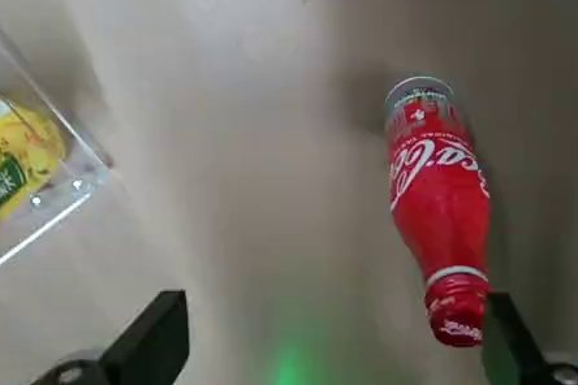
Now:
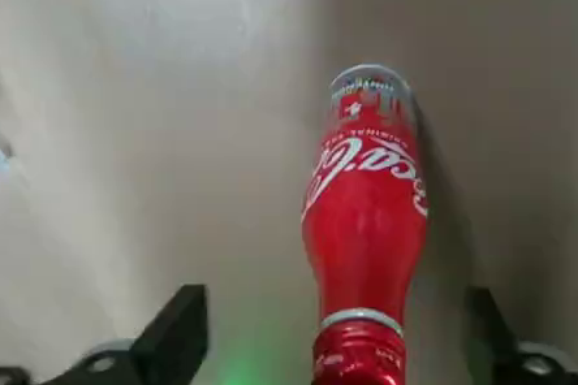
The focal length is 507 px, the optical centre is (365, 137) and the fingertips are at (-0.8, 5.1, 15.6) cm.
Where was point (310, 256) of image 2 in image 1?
[404, 235]
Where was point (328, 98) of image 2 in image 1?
[389, 109]
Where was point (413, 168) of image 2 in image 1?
[475, 161]
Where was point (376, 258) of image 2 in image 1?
[460, 230]
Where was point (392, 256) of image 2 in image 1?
[471, 228]
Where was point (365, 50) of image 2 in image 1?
[413, 65]
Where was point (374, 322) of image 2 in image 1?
[468, 274]
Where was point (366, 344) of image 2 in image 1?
[466, 289]
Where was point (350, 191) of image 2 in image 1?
[433, 182]
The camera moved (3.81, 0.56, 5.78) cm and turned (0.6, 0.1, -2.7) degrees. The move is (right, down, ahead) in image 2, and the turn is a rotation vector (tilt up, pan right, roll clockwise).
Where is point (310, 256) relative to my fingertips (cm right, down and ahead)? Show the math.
Match in image 1: (404, 235)
Lens distortion: small
With the camera's turn undone = (404, 235) rotated by (-0.6, -0.1, 2.7) degrees = (398, 242)
Disparity in x = 398 − 310 = 88 px
Pixels from centre = 398 − 365 = 33 px
Depth = (focal length × move right − pixels from centre × move ahead) ÷ disparity = (507 × 3.81 − 33 × 5.78) ÷ 88 = (1931.67 − 190.74) ÷ 88 = 1740.93 ÷ 88 = 19.8 cm
Right of the camera = (x − centre x) × depth ÷ focal length = (310 − 365) × 19.8 ÷ 507 = -2.1 cm
Down from the camera = (y − centre y) × depth ÷ focal length = (256 − 137) × 19.8 ÷ 507 = 4.6 cm
Offset = (right, down, depth) − fingertips = (-2.1, 4.6, 19.8) − (-0.8, 5.1, 15.6) = (-1.3, -0.5, 4.2) cm
Would the fingertips close on that exact spot? no
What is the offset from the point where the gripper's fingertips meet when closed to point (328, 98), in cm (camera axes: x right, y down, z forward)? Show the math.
Match in image 1: (389, 109)
Lens distortion: small
With the camera's turn undone = (389, 109) rotated by (-0.6, -0.1, 2.7) degrees = (389, 115)
Disparity in x = 389 − 328 = 61 px
Pixels from centre = 389 − 365 = 24 px
Depth = (focal length × move right − pixels from centre × move ahead) ÷ disparity = (507 × 3.81 − 24 × 5.78) ÷ 61 = (1931.67 − 138.72) ÷ 61 = 1792.95 ÷ 61 = 29.4 cm
Right of the camera = (x − centre x) × depth ÷ focal length = (328 − 365) × 29.4 ÷ 507 = -2.1 cm
Down from the camera = (y − centre y) × depth ÷ focal length = (98 − 137) × 29.4 ÷ 507 = -2.3 cm
Offset = (right, down, depth) − fingertips = (-2.1, -2.3, 29.4) − (-0.8, 5.1, 15.6) = (-1.3, -7.4, 13.8) cm
Would the fingertips close on that exact spot? no
